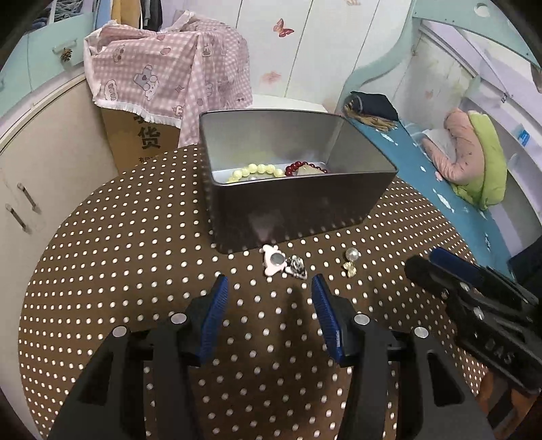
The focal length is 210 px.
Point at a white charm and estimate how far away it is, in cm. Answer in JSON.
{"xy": [273, 259], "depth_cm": 15.2}
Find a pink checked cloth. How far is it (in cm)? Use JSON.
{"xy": [175, 73], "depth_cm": 44.7}
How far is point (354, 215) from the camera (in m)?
0.176
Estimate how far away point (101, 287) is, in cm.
11.5
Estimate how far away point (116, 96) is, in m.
0.464
